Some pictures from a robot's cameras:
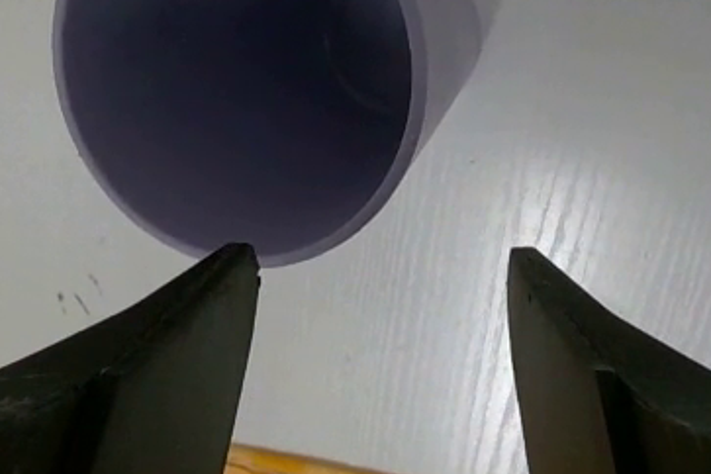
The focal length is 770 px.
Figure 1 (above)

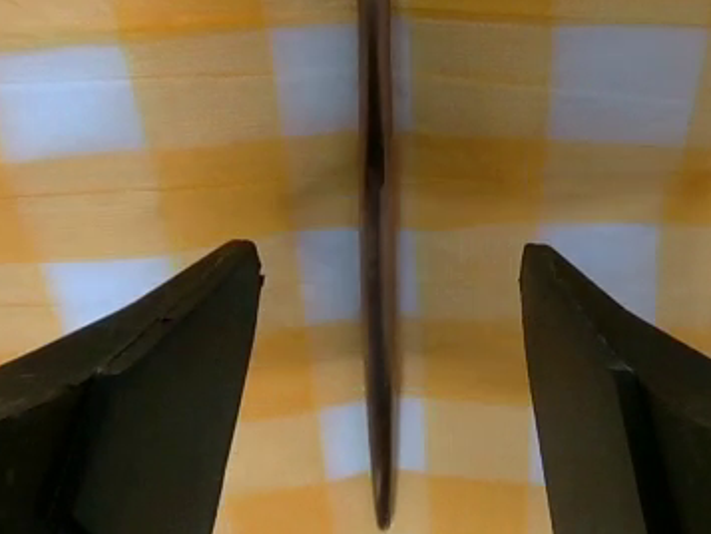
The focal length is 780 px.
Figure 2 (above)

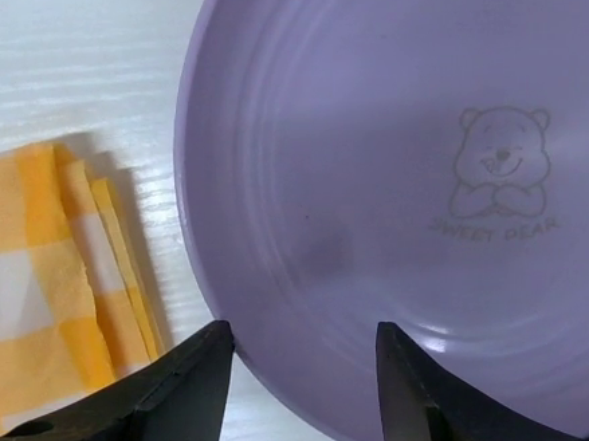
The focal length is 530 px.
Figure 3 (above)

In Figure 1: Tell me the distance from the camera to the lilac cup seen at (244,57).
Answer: 0.239 meters
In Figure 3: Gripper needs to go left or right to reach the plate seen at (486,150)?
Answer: Right
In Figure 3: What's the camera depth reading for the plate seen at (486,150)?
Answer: 0.164 meters
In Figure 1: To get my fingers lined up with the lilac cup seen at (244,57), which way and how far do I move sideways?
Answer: Left 0.046 meters
